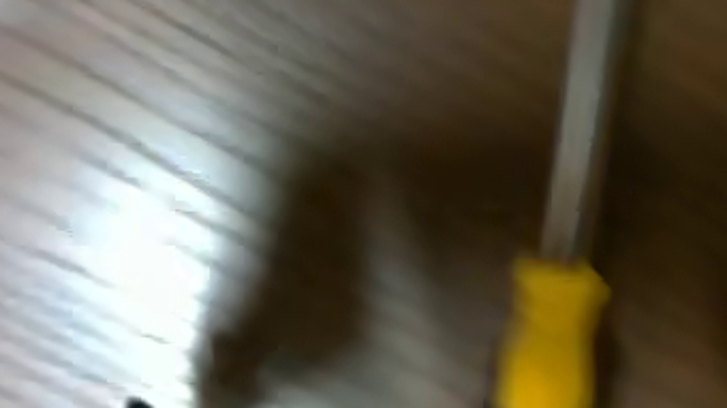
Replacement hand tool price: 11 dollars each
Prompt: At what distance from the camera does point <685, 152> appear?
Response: About 89 mm from the camera.

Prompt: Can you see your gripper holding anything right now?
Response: No, nothing visibly held

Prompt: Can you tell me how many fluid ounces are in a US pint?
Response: There are 16 US fluid ounces in a US pint.

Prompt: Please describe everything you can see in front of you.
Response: A tool with a yellow handle and a grey metal shaft, which looks like a screwdriver, is on the right, over a brown surface with a striped, wood-like grain. A bright white reflection covers part of the left side, with dark shadowy patches near the middle. A small dark tip pokes in at the bottom left edge.

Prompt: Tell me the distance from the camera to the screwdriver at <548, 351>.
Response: Looks like 86 mm.

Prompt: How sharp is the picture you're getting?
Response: Quite blurry, with strong glare

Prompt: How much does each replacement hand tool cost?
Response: Each replacement hand tool costs 11 dollars.

